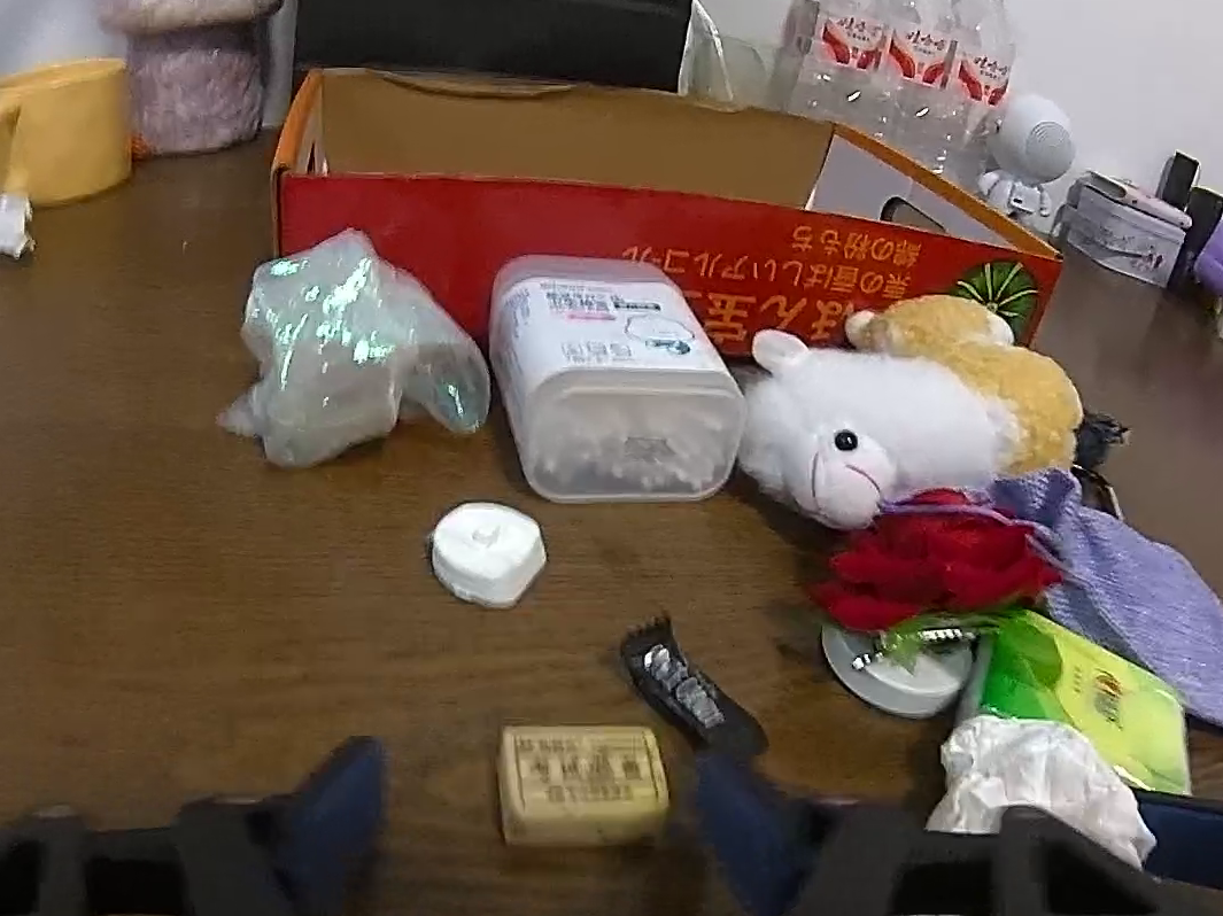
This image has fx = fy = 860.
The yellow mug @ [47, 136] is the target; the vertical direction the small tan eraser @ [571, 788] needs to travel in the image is up.
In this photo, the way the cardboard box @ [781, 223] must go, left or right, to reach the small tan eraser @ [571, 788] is left.
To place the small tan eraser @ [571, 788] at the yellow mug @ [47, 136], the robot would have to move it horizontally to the left in the image.
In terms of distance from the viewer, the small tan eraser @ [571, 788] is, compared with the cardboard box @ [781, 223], closer.
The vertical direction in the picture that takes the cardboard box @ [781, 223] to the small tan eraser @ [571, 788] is down.
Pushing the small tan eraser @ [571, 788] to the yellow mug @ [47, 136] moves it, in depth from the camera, farther
